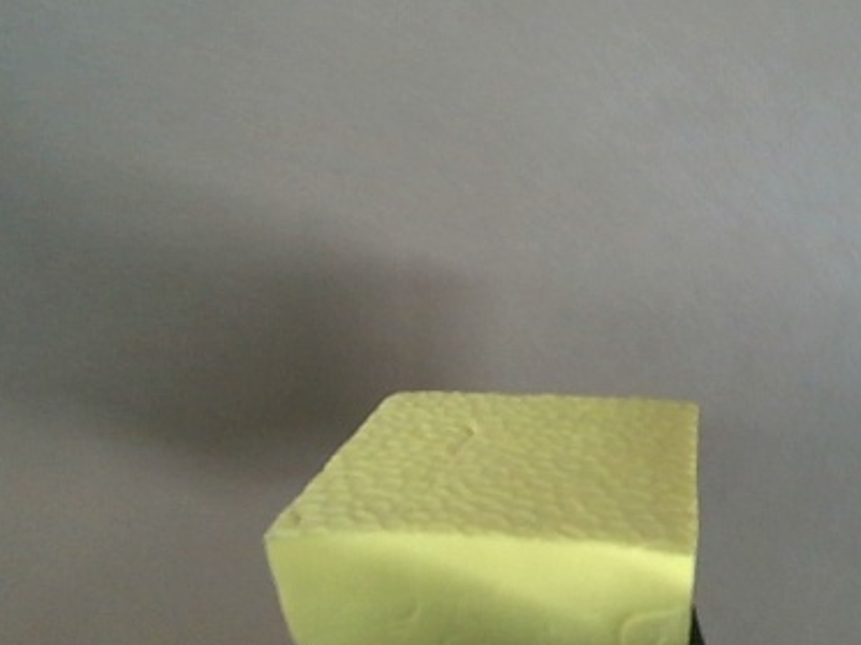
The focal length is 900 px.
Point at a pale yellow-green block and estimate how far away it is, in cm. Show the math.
Position in the image: (482, 562)
Edges: (292, 636), (686, 636)
Span in the image = 686 - 292 = 394 px
Physical span: about 5.4 cm
Depth = focal length * physical span / span in the image = 900 * 5.4 / 394 = 12.3 cm
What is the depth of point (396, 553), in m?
0.12
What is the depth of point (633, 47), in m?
0.25
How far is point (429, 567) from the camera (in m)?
0.12
